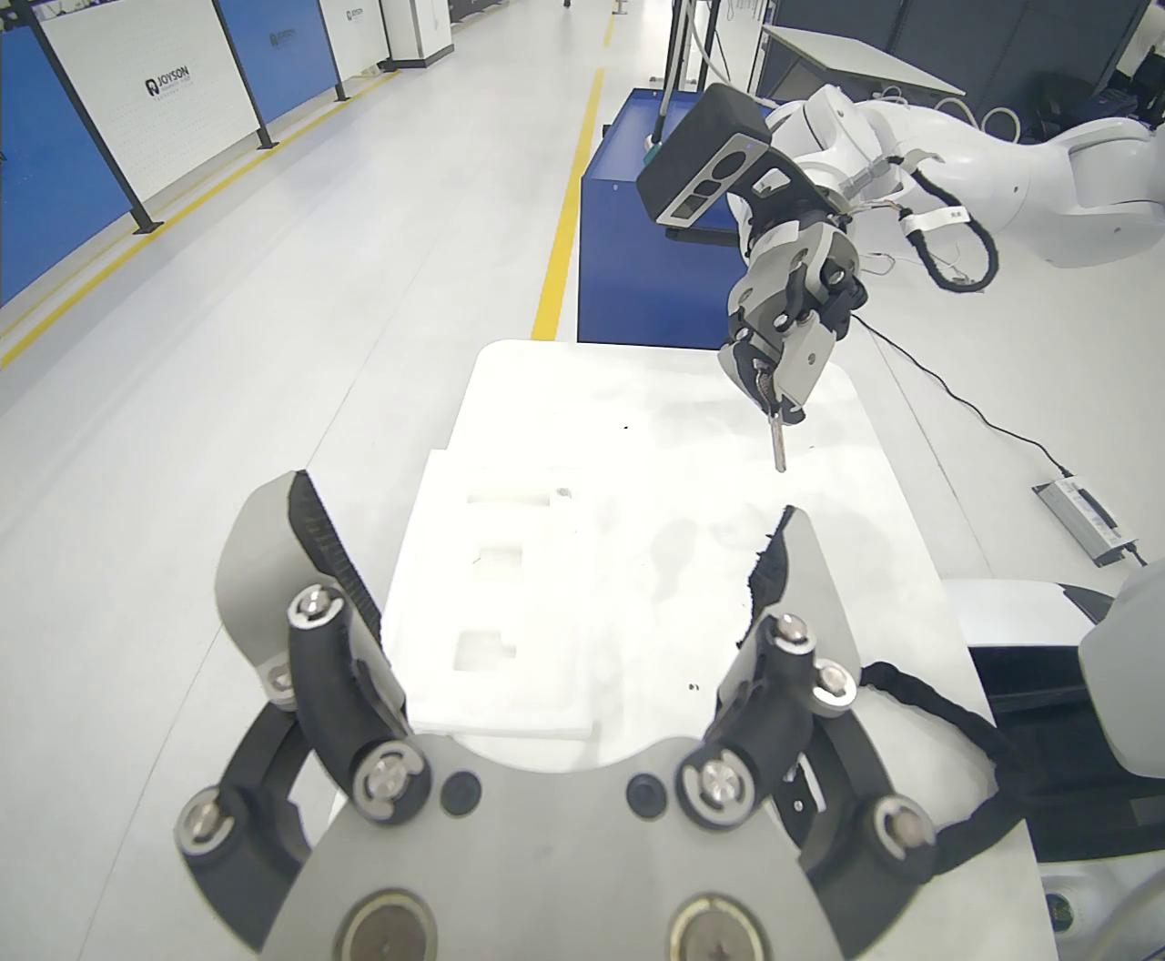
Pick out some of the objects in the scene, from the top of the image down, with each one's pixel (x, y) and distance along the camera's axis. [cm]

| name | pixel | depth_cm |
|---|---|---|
| white partition panel | [355, 28] | 395.1 |
| blue partition panel | [282, 47] | 316.2 |
| grey table | [846, 62] | 170.9 |
| blue partition panel | [638, 285] | 72.0 |
| white foam tray | [487, 624] | 41.7 |

